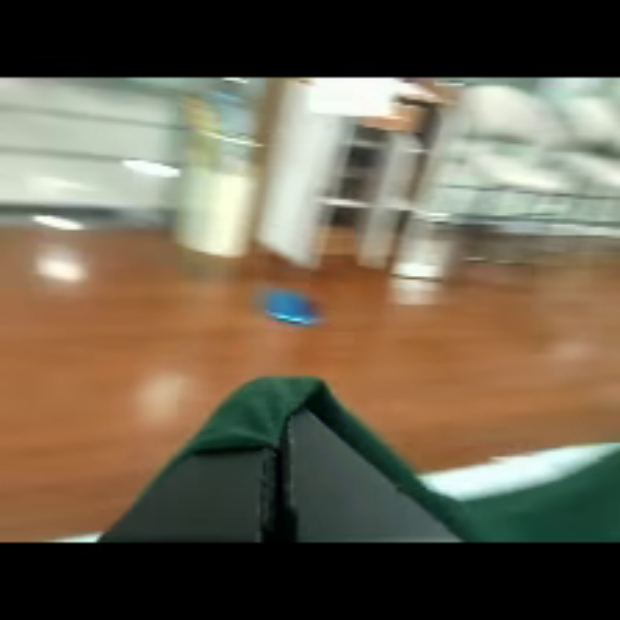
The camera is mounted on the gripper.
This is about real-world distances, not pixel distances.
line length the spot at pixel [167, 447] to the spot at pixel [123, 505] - 12.9 cm.
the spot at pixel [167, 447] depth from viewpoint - 99.1 cm.
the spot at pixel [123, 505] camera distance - 88.2 cm.
